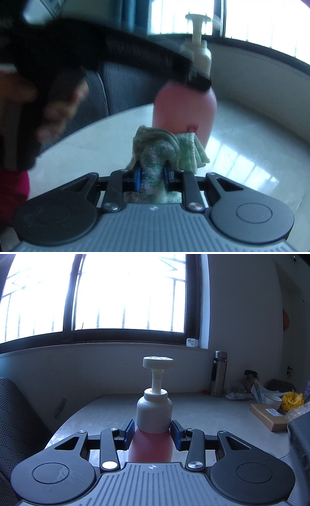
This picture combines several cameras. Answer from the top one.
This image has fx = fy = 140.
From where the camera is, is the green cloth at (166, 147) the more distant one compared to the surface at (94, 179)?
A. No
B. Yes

B. Yes

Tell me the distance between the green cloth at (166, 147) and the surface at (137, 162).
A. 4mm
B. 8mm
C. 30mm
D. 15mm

C. 30mm

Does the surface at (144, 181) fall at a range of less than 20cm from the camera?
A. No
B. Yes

B. Yes

